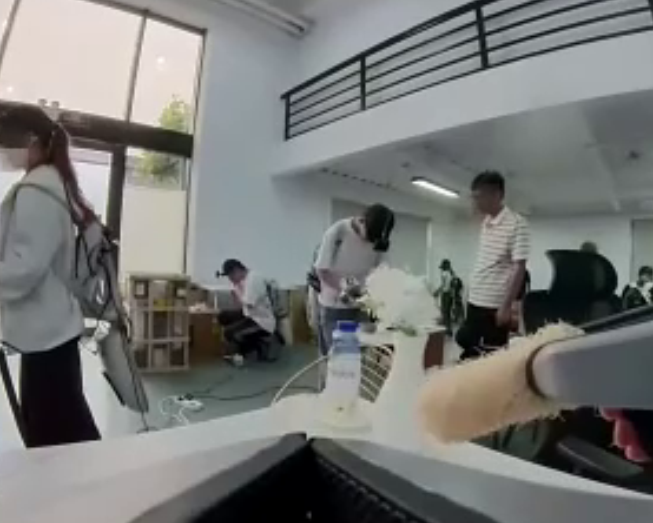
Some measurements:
**Need to know the nearer one: the surface at [88, 276] or the surface at [15, 279].**
the surface at [15, 279]

**what depth is the surface at [437, 78] at
A rough figure will do.**
~3.5 metres

**The surface at [48, 316] further away than the surface at [585, 163]?**
no

**Depth reading at the surface at [234, 356]? A rough figure will do.**
~3.5 metres

